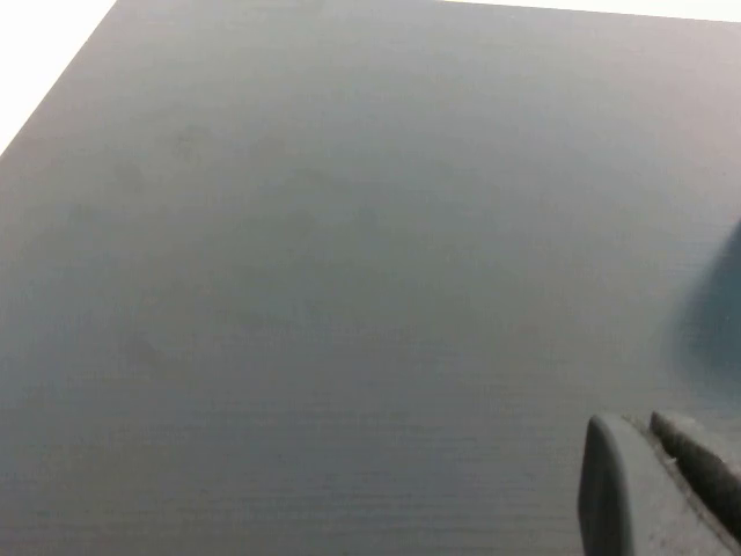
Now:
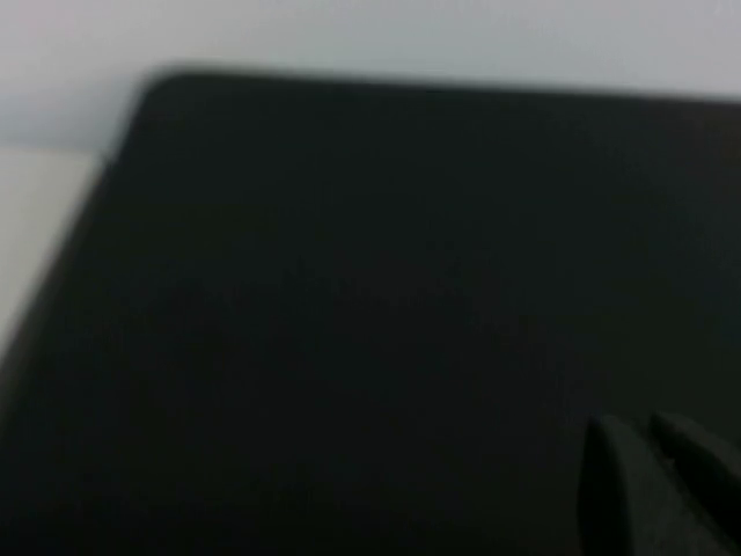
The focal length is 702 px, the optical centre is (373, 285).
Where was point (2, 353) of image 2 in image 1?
out of view
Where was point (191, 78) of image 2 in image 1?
out of view
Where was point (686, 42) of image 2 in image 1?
out of view
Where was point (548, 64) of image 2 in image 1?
out of view
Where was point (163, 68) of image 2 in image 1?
out of view
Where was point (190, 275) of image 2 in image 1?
[177, 88]
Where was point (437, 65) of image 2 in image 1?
out of view
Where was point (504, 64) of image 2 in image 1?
out of view
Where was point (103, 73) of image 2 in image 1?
out of view
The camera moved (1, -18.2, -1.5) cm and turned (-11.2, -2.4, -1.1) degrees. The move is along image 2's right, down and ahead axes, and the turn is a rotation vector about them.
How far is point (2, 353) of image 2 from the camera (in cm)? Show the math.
Same point in image 1: out of view, so can't triangulate
Estimated depth ≈ 35.5 cm
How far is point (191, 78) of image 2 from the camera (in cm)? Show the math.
Same point in image 1: out of view, so can't triangulate
Estimated depth ≈ 51.0 cm
